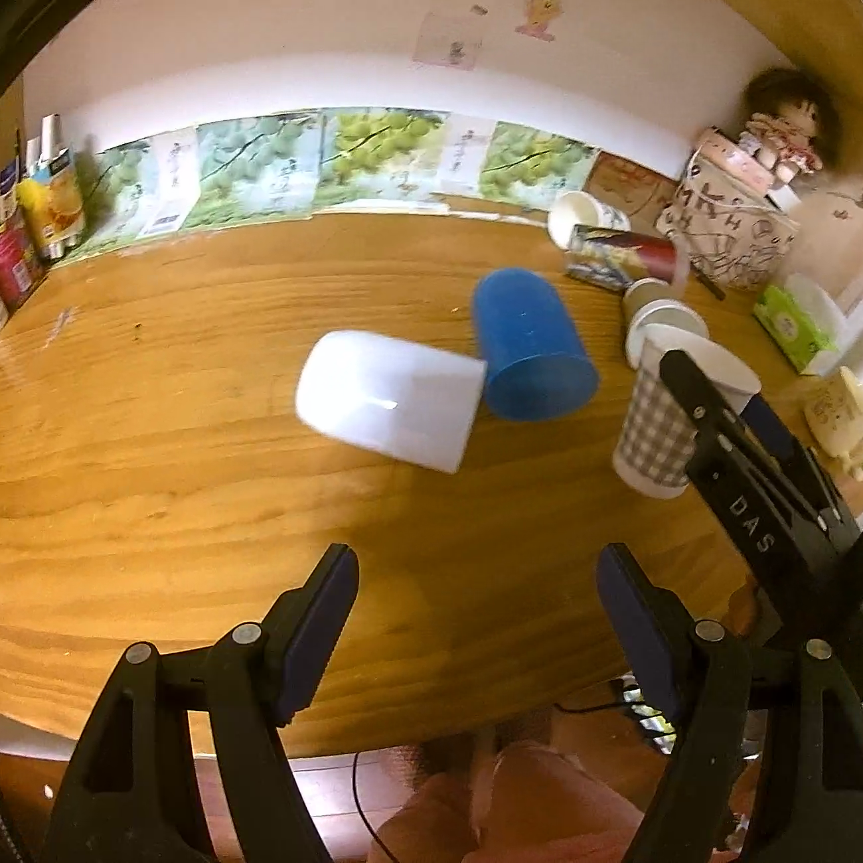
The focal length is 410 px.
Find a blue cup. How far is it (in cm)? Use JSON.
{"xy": [530, 346], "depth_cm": 22.0}
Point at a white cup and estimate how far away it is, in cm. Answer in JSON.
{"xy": [387, 402], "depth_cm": 18.8}
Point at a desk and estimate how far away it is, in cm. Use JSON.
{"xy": [141, 478], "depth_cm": 17.8}
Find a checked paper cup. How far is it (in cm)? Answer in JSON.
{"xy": [659, 432], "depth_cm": 19.1}
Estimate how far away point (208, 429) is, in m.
0.207
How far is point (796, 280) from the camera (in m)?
0.431
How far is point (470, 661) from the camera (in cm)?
17.8
